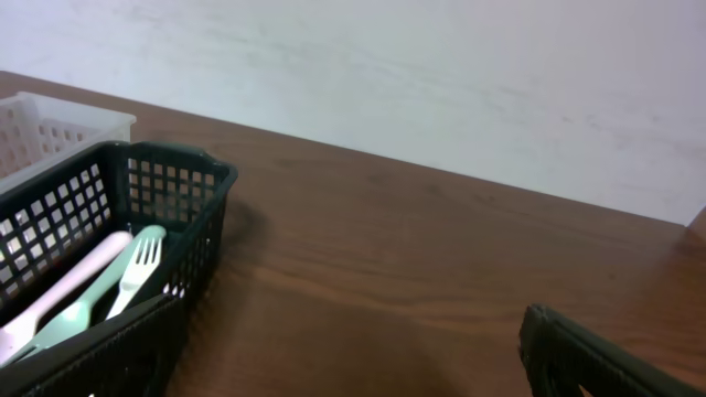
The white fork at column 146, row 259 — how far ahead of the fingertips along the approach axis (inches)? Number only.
7.2
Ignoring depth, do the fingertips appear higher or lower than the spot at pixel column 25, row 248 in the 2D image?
lower
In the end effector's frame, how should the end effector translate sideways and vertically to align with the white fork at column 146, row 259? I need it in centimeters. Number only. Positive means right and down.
(-17.6, 10.5)
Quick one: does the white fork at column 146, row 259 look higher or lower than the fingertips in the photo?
higher
